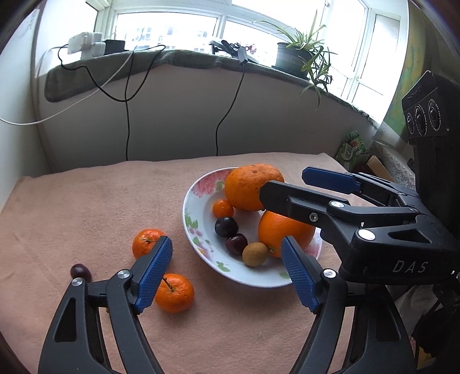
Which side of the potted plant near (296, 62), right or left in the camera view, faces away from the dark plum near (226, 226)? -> Right.
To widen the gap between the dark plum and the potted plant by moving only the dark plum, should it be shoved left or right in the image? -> Left.
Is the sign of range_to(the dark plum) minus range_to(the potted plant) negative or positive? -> Negative.
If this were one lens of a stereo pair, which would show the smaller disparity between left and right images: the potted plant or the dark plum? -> The potted plant.
